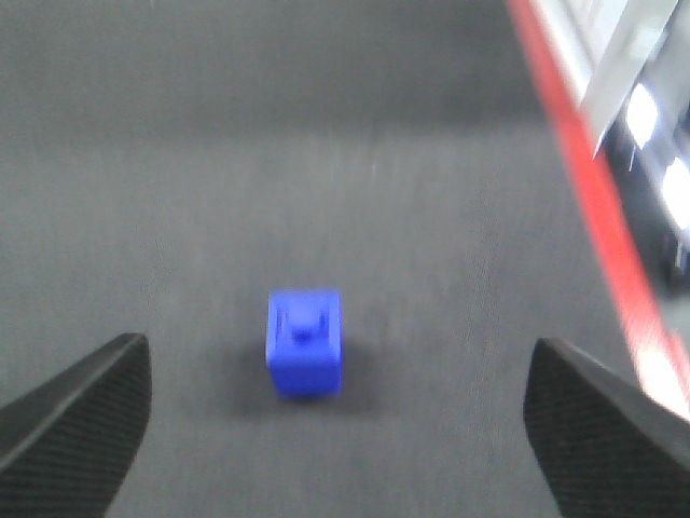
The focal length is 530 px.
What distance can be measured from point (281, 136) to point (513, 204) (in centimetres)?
23.5

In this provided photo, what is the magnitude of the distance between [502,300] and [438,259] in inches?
2.46

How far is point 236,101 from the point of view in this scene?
568 millimetres

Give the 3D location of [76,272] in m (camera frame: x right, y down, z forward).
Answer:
(-0.224, 0.027, 0.449)

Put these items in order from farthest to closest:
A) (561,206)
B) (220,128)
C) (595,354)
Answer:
1. (220,128)
2. (561,206)
3. (595,354)

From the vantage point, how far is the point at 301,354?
33.0cm

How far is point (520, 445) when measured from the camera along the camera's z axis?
0.372 m

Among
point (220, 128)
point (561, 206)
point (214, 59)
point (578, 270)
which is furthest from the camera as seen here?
point (214, 59)

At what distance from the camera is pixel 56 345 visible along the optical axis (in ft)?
1.352

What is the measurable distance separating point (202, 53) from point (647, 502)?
62.6cm

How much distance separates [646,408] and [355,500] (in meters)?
0.306

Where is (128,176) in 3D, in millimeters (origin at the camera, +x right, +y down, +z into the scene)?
(-204, -60, 508)

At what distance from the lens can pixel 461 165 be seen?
1.696ft

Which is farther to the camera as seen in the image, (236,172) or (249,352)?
(236,172)

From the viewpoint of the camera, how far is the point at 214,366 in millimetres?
403

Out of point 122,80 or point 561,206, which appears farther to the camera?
point 122,80

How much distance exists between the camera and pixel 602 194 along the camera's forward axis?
49.6 cm

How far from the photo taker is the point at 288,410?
38.4 centimetres

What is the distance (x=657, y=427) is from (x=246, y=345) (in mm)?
359

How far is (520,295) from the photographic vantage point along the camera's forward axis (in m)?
0.437

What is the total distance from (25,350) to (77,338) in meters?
0.038

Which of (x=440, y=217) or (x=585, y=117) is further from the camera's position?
(x=585, y=117)

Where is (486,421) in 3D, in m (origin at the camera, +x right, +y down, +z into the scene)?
(0.101, 0.129, 0.381)
